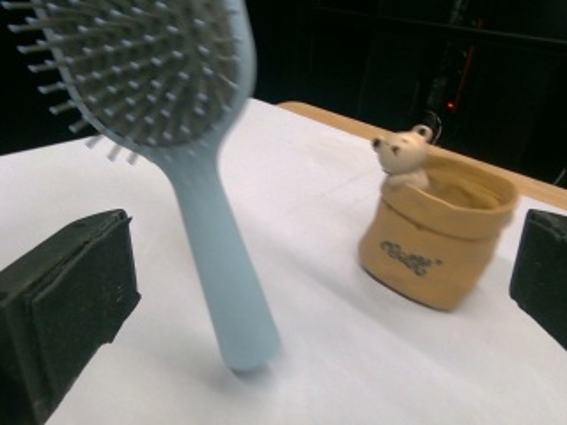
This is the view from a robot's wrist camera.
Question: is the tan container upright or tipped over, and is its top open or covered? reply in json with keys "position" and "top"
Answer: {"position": "upright", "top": "open"}

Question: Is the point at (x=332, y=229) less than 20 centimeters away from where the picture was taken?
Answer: No.

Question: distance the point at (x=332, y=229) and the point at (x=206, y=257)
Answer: Roughly 17 centimeters.

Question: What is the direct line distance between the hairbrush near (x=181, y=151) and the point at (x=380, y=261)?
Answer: About 16 centimeters apart.

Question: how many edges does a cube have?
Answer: 12 edges

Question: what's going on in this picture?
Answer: a light blue hairbrush stands at a slant between dark gripper fingers, with a tan pot decorated with a little white bear behind it on a white surface.

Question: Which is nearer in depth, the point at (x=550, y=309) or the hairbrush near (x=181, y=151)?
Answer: It's the point at (x=550, y=309).

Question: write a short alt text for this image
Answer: A light blue paddle brush and a tan bear-themed pot on a white tabletop.

